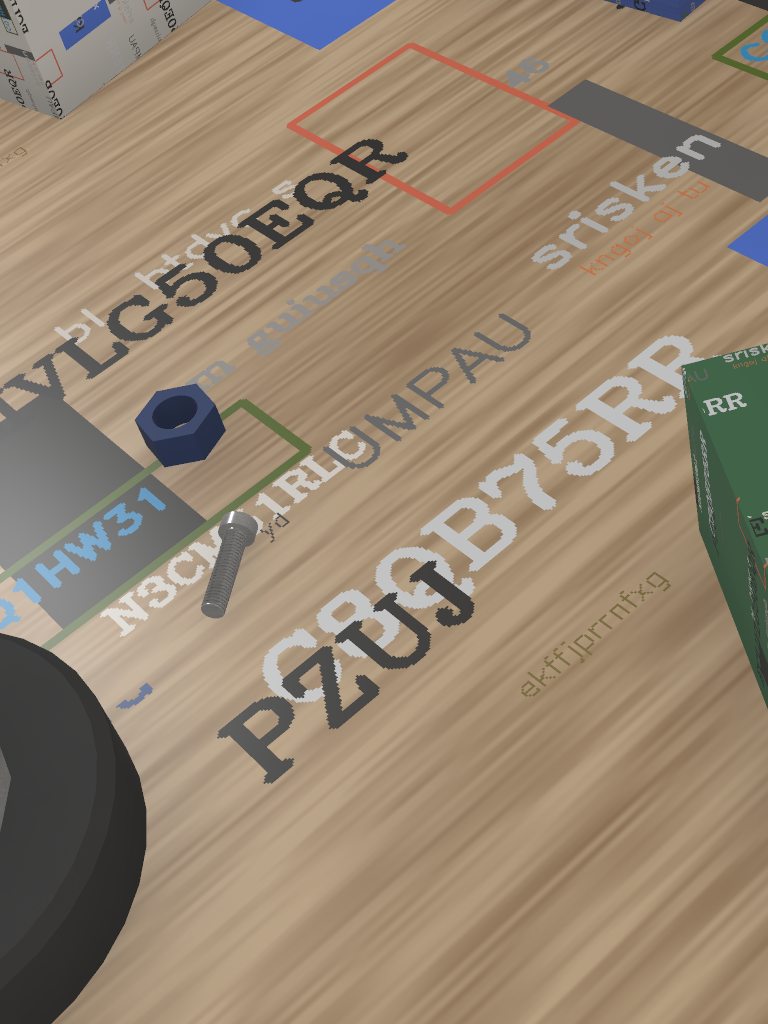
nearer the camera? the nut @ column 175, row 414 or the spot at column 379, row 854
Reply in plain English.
The spot at column 379, row 854 is closer.
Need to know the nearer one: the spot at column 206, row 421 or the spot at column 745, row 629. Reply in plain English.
The spot at column 745, row 629 sits closer.
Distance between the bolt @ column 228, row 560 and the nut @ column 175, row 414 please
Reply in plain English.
~8.2 cm
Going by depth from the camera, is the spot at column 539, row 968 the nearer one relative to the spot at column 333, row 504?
Yes
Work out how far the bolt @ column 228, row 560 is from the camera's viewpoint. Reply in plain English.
Looks like 52.0 cm.
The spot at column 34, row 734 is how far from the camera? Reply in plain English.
45.6 cm.
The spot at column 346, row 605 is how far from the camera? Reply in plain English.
It's 50.9 cm away.
